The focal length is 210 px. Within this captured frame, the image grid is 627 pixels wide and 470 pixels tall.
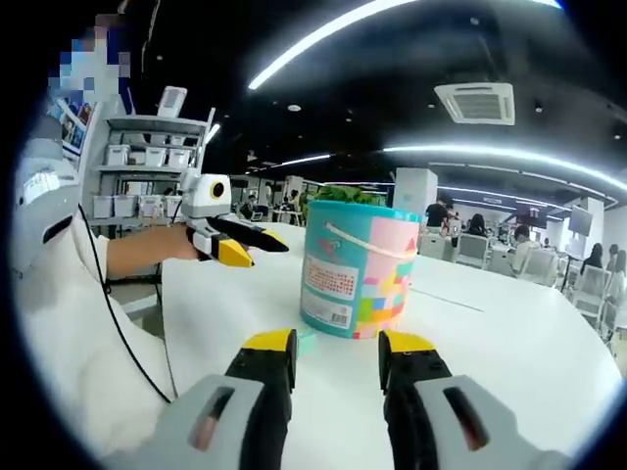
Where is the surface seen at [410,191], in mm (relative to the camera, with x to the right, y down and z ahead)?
(2291, -1328, 5322)

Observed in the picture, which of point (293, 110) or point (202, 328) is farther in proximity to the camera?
point (293, 110)

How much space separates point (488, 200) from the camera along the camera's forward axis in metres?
4.859

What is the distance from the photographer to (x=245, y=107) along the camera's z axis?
3.042 meters

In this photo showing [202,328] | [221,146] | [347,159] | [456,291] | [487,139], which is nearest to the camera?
[202,328]

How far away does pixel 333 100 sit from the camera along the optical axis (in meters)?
2.750

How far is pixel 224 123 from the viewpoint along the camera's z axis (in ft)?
11.934

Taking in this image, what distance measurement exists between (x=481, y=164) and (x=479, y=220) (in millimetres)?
2880

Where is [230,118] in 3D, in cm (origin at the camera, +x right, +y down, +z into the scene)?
(-208.9, -255.4, 346.0)

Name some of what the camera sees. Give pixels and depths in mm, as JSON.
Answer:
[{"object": "green block", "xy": [306, 340], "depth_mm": 249}, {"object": "bucket", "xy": [358, 284], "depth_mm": 283}]

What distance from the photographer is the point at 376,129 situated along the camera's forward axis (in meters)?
3.554

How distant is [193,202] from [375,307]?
31.0 centimetres

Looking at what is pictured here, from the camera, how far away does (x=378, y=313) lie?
29.2 cm

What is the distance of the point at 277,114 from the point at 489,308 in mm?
4184

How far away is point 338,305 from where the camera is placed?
11.61 inches

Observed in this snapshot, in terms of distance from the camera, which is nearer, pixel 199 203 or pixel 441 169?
pixel 199 203

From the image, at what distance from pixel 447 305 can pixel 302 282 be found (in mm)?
370

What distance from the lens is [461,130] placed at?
260.2cm
